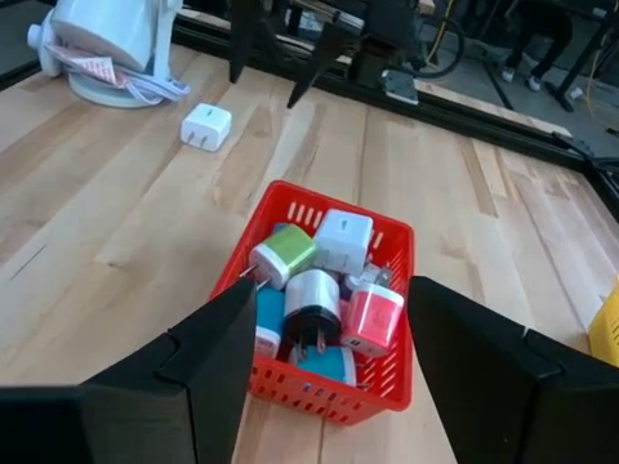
<question>The surface at column 192, row 135: less than 30 centimetres from camera?</question>
<answer>No.</answer>
<question>How far back from the lens is the surface at column 511, row 349 (cm)? Just the number.</question>
<answer>6.7</answer>
<question>how far apart the surface at column 488, row 405 and the surface at column 477, row 19
Use cm. Just the number.</question>
<answer>444.2</answer>
<question>Determine whether the surface at column 1, row 356 is positioned farther from the camera than the surface at column 583, row 116.</question>
<answer>No.</answer>
<question>So how far away from us is the surface at column 286, row 396 in this picture (cm)? Just the number.</question>
<answer>23.5</answer>
<question>Which is at less depth: the surface at column 488, row 405 or the surface at column 477, row 19?</question>
<answer>surface at column 488, row 405</answer>
